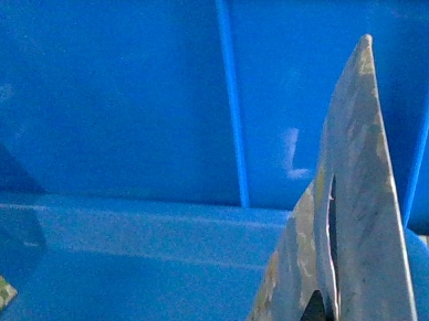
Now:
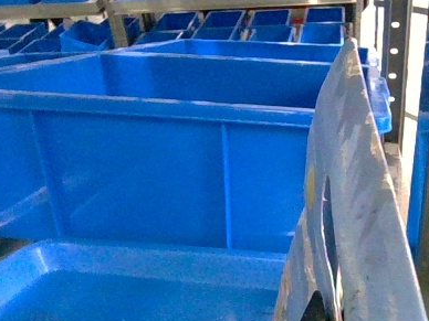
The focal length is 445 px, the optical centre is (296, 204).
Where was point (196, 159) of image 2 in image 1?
[172, 55]
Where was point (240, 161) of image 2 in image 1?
[257, 57]
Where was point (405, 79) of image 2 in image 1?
out of view
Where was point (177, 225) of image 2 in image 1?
[155, 170]
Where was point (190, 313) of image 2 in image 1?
out of view
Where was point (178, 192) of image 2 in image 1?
[148, 117]
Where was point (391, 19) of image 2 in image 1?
out of view
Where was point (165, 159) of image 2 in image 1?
[114, 58]
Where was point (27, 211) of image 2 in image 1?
out of view
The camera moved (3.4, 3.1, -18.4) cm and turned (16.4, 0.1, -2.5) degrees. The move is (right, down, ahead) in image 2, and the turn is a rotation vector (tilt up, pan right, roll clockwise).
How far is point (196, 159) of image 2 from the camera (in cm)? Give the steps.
Match in image 1: (172, 55)
Lens distortion: small
Corrected for the turn = (172, 55) rotated by (-16.4, -0.1, 2.5) degrees = (181, 183)
Parallax in y = 183 - 159 = 24 px
Pixels from centre = 183 - 204 = -21 px
Depth = (focal length · move down - pixels from centre · move ahead) / parallax = (445 · 3.1 - (-21) · (-18.4)) / 24 = (1379.5 - 386.4) / 24 = 993.1 / 24 = 41.4 cm
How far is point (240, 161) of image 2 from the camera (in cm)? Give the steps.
Match in image 1: (257, 57)
Lens distortion: small
Corrected for the turn = (257, 57) rotated by (-16.4, -0.1, 2.5) degrees = (262, 188)
Parallax in y = 188 - 161 = 27 px
Pixels from centre = 188 - 204 = -16 px
Depth = (focal length · move down - pixels from centre · move ahead) / parallax = (445 · 3.1 - (-16) · (-18.4)) / 27 = (1379.5 - 294.4) / 27 = 1085.1 / 27 = 40.2 cm
